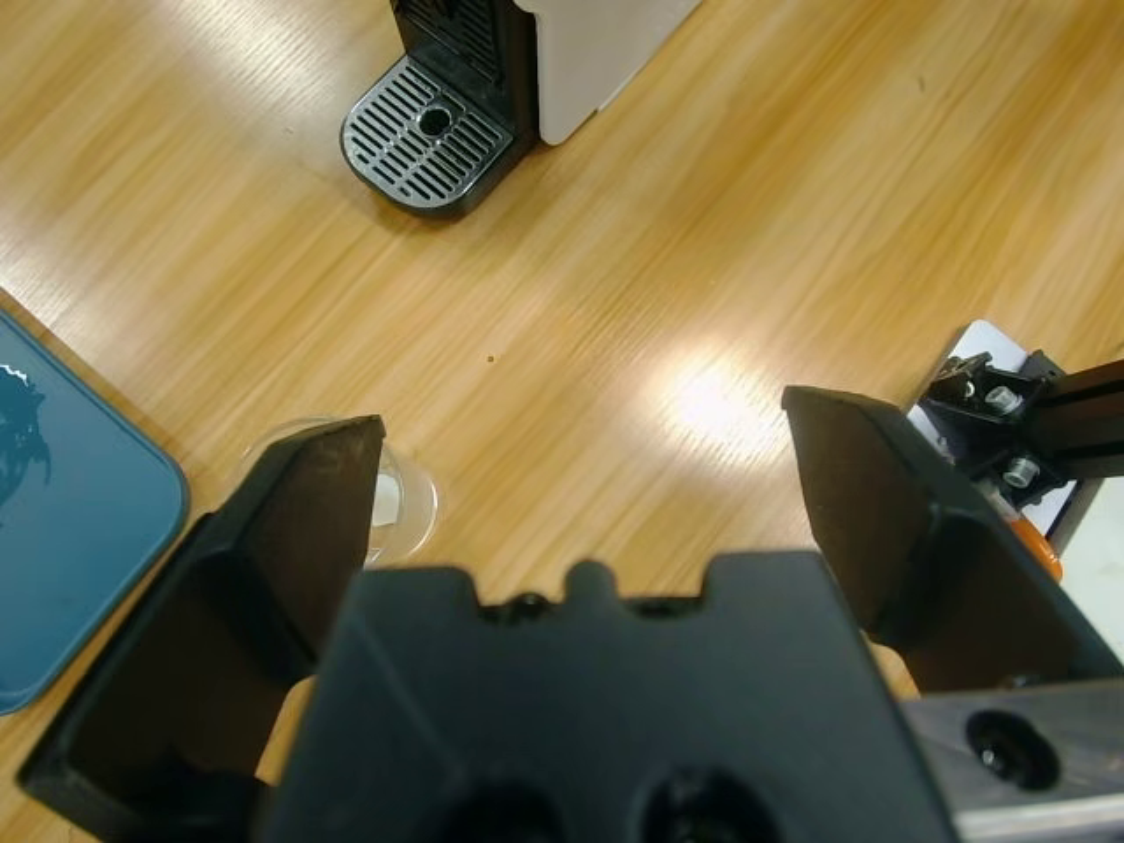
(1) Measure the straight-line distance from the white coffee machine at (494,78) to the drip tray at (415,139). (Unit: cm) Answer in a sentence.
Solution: The Euclidean distance from the white coffee machine at (494,78) to the drip tray at (415,139) measures 5.8 cm.
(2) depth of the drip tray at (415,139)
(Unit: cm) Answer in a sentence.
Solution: From the viewpoint of this photo, the drip tray at (415,139) is 29.9 cm away.
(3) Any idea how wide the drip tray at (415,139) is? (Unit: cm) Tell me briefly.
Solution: The drip tray at (415,139) is approximately 8.6 cm in width.
